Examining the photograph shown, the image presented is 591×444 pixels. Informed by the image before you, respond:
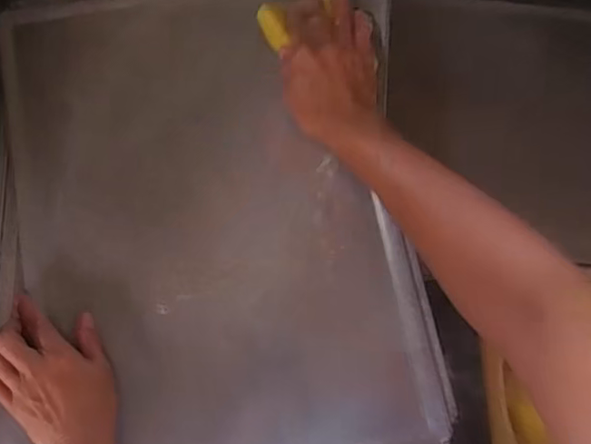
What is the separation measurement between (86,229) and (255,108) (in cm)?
18.8

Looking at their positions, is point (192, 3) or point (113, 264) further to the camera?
point (192, 3)

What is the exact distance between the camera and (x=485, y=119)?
28.31 inches

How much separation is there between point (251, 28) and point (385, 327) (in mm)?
298

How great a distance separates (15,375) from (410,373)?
1.055ft

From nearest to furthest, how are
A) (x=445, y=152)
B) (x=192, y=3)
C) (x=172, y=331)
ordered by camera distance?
1. (x=172, y=331)
2. (x=192, y=3)
3. (x=445, y=152)

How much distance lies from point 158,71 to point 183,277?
192mm

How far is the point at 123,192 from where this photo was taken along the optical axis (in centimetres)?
48.3

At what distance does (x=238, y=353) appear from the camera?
1.543 ft

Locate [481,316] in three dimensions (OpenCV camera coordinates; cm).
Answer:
(11.3, 5.8, 36.5)

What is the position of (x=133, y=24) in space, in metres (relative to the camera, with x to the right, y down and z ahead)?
(-0.153, -0.186, 0.505)

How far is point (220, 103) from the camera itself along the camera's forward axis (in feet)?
1.663

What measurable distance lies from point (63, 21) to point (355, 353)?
15.81 inches

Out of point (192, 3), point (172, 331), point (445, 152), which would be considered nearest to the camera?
point (172, 331)

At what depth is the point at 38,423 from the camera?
0.409 metres

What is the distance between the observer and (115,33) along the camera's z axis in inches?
19.68

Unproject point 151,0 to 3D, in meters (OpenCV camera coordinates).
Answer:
(-0.139, -0.213, 0.517)

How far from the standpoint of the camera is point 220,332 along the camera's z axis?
0.472 metres

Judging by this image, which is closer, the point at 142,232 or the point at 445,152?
the point at 142,232

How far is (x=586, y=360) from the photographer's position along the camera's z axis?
0.299 m

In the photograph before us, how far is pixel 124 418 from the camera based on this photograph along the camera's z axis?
450 millimetres

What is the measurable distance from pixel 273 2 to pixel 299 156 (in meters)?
0.152
